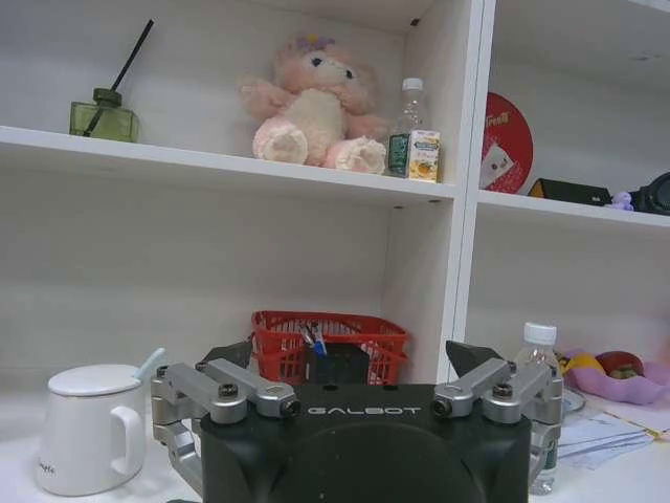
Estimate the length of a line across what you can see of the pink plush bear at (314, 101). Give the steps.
Actual size ≈ 23.0 cm
Edge pixels: (241, 95), (372, 107)
Apparent size = √((372 − 241)² + (107 − 95)²) = 132 px
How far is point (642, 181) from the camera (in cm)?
94.5
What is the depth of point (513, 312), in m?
0.88
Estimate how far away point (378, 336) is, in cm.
61.6
